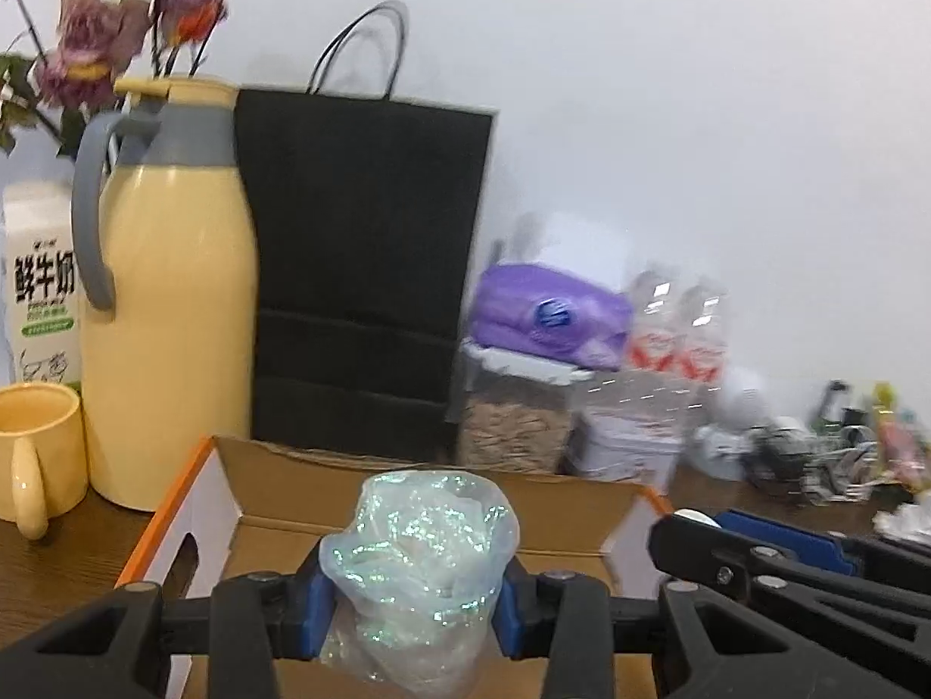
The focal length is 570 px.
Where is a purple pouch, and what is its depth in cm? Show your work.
Location: (537, 310)
Edges: (474, 297), (628, 331)
Size in the image = sqrt((628 - 474)**2 + (331 - 297)**2) = 158 px
Real size ~ 13.4 cm
Depth = focal length * real size / size in the image = 570 * 13.4 / 158 = 48.3 cm
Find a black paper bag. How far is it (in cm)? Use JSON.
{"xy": [364, 191], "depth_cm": 44.8}
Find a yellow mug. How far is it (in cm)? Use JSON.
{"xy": [53, 468], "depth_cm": 34.3}
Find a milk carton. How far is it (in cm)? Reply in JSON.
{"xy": [40, 280], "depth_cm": 40.1}
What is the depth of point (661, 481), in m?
0.534
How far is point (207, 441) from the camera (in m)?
0.359
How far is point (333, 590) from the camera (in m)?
0.118
